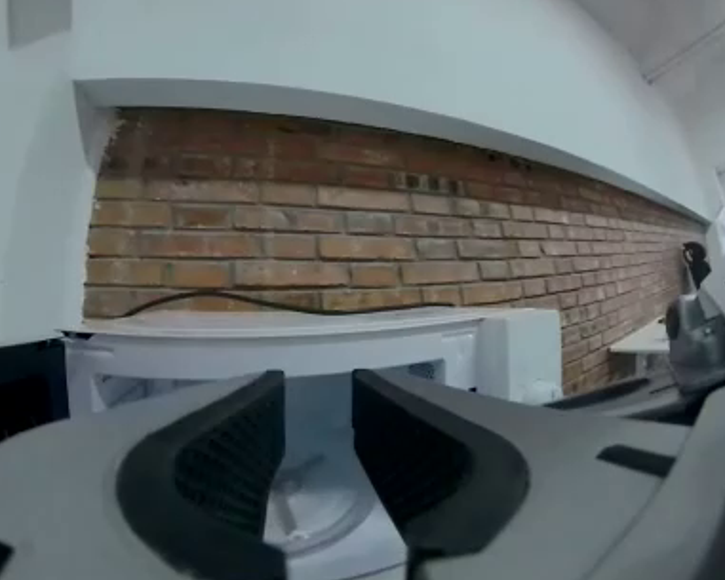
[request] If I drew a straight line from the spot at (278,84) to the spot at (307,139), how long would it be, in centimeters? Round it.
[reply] 18 cm
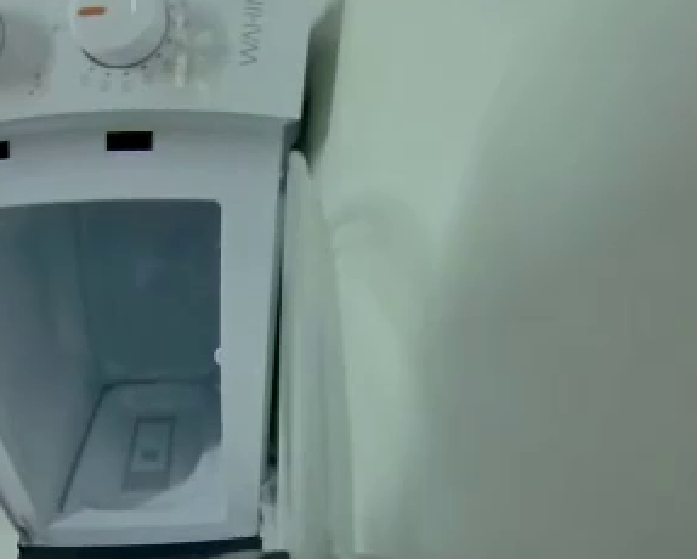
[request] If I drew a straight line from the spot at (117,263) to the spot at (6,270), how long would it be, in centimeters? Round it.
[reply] 19 cm
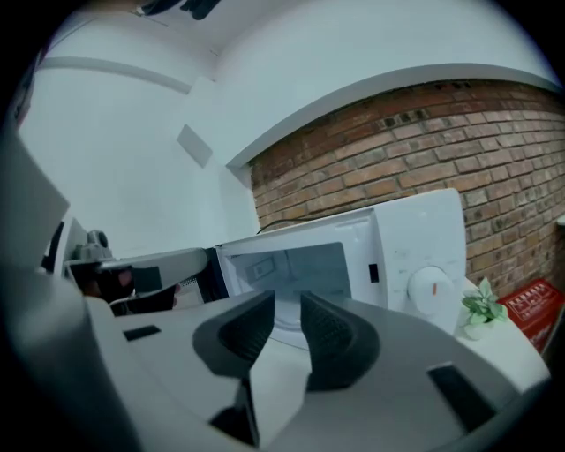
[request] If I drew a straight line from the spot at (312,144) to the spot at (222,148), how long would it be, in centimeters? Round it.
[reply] 46 cm
